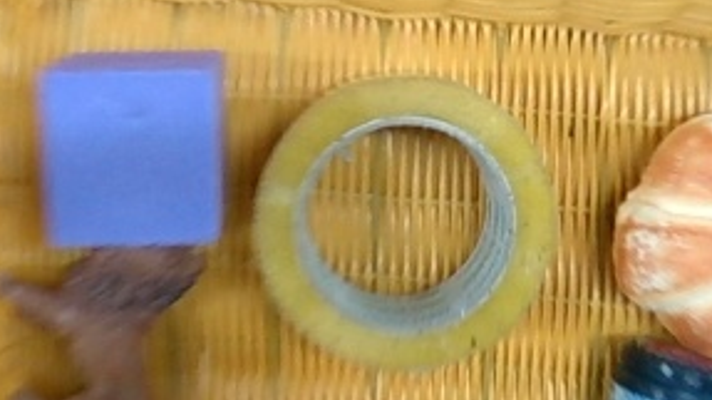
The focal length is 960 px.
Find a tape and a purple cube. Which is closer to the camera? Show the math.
Tape: pixel (420, 331), depth ≈ 36.2 cm
Purple cube: pixel (132, 120), depth ≈ 32.7 cm
Depths: 32.7 < 36.2
Closer: purple cube
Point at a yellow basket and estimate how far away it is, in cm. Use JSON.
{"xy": [614, 23], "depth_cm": 37.7}
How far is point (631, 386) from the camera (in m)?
0.382
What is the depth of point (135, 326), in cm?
38.0
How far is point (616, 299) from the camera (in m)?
0.407
